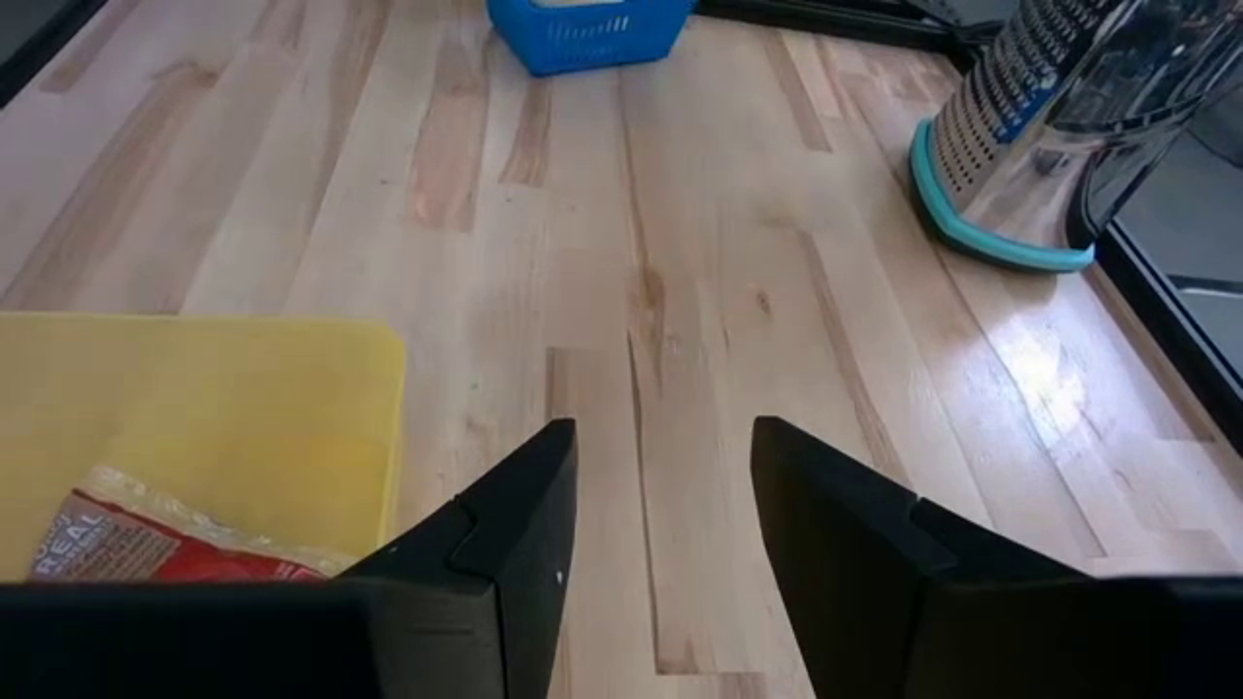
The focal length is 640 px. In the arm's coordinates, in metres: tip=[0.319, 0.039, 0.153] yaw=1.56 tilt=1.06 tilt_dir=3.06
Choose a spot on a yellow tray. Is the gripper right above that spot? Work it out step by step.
Yellow tray: at (239, 408)
Where the gripper would land: (592, 676)
Offset right in the image ≈ -0.151 m
Offset up in the image ≈ 0.090 m
Image right, in the arm's axes = (cos(yaw), sin(yaw)) = (cos(1.56), sin(1.56)) = (0.011, 1.000)
Image up, in the arm's axes = (-sin(yaw), cos(yaw)) = (-1.000, 0.011)
Move = offset right × image right + offset up × image up = -0.151 × (0.011, 1.000) + 0.090 × (-1.000, 0.011) = (-0.092, -0.150) m
New position = tip + move = (0.319, 0.039) + (-0.092, -0.150) = (0.227, -0.111) m
Length of the move = √((-0.092)² + (-0.150)²) = 0.176 m
Lined up (within 0.02 m)? 0.176 ≥ 0.02, so no
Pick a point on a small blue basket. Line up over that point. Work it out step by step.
Small blue basket: at (579, 37)
Where the gripper would land: (592, 676)
Offset right in the image ≈ -0.025 m
Offset up in the image ≈ 0.421 m
Image right, in the arm's axes = (cos(yaw), sin(yaw)) = (cos(1.56), sin(1.56)) = (0.011, 1.000)
Image up, in the arm's axes = (-sin(yaw), cos(yaw)) = (-1.000, 0.011)
Move = offset right × image right + offset up × image up = -0.025 × (0.011, 1.000) + 0.421 × (-1.000, 0.011) = (-0.421, -0.020) m
New position = tip + move = (0.319, 0.039) + (-0.421, -0.020) = (-0.102, 0.019) m
Length of the move = √((-0.421)² + (-0.020)²) = 0.421 m
Lined up already (within 0.02 m)? 0.421 ≥ 0.02, so no
